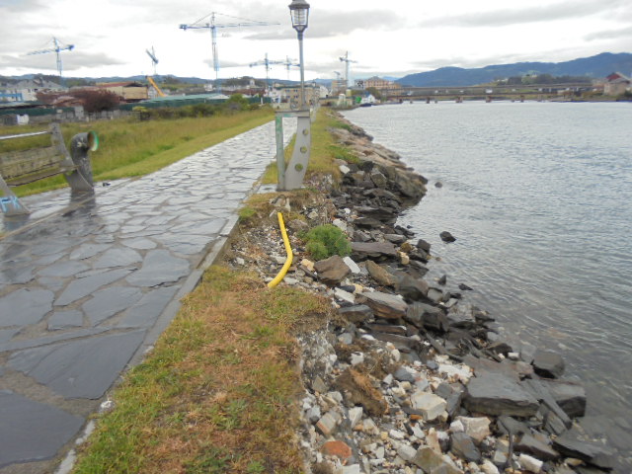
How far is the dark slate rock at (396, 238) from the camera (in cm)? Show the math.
Edges: (383, 236), (406, 239)
Physical size ≈ 40.4 cm
Size in pixels = √((406 − 383)² + (239 − 236)²) = 23 px
Focal length ≈ 470 px
Distance from the camera = focal length × physical size / size in pixels = 470 × 40.4 / 23 = 825.6 cm
